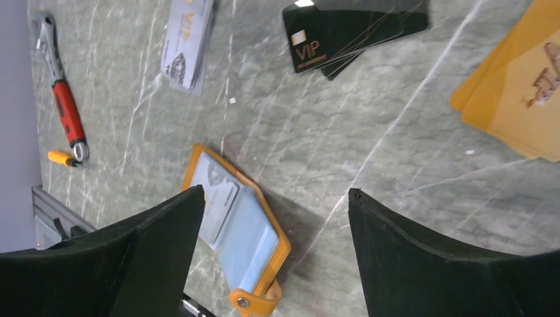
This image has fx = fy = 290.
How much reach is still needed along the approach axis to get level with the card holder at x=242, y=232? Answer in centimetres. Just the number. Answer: 3.7
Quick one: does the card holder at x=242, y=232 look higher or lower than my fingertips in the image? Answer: lower
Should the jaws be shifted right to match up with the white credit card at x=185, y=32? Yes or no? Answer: no
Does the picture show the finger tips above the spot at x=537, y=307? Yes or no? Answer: yes
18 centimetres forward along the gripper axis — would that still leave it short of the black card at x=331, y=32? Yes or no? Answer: no
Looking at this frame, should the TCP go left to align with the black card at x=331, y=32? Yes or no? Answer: no
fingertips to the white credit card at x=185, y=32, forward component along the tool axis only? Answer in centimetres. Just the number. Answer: 20.2
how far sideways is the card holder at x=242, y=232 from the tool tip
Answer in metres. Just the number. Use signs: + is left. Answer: 0.035
